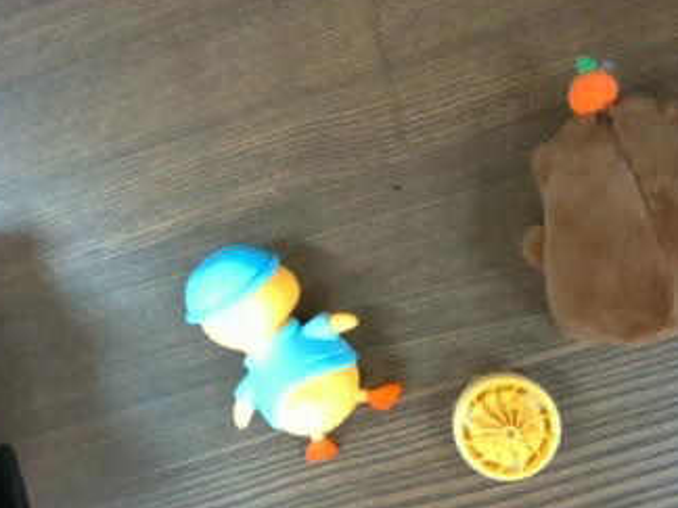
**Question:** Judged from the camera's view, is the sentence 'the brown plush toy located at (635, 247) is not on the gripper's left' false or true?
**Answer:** True

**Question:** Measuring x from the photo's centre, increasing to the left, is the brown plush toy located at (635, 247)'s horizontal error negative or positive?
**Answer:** Negative

